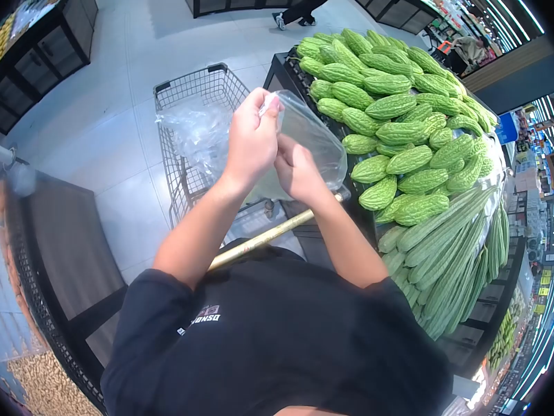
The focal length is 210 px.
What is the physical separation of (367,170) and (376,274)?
33.5 cm

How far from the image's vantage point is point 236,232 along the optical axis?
1.363 meters

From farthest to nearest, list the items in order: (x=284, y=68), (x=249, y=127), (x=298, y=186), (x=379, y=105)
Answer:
(x=284, y=68) → (x=379, y=105) → (x=298, y=186) → (x=249, y=127)

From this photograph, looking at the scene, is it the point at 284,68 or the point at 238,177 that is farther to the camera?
the point at 284,68

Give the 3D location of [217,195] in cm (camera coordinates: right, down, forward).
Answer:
(-7.4, -1.6, 26.1)

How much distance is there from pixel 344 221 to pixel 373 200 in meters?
0.314

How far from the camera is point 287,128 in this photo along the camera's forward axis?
1.173 feet

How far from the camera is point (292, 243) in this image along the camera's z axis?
1441mm

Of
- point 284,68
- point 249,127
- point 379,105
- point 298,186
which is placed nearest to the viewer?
point 249,127

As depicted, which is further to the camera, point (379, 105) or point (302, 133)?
point (379, 105)

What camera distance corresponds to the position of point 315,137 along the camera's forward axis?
0.319 meters

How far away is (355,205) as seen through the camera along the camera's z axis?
73.8 cm

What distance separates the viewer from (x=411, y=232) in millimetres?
567

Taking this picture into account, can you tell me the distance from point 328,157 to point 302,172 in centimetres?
6.4

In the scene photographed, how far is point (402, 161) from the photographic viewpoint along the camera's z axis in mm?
555

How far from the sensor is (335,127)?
0.668m

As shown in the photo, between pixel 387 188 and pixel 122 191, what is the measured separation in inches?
58.31

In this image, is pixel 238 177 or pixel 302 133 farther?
pixel 302 133

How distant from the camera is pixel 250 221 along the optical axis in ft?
4.522

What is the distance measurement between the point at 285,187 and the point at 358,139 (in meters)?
0.382

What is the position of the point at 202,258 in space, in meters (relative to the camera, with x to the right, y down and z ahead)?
(-0.113, 0.077, 0.305)

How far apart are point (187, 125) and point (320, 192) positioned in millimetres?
648

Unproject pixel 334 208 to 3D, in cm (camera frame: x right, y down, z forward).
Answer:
(8.8, 0.1, 31.9)
